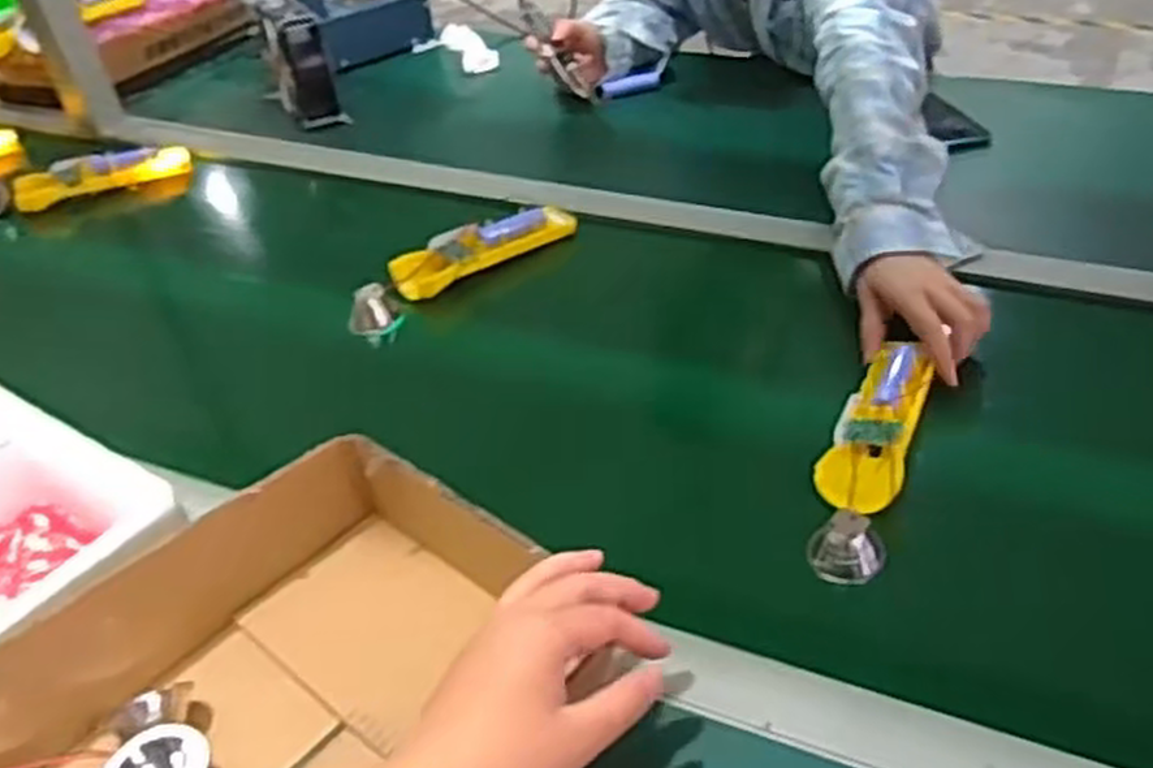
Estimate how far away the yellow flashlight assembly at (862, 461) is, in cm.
66.1
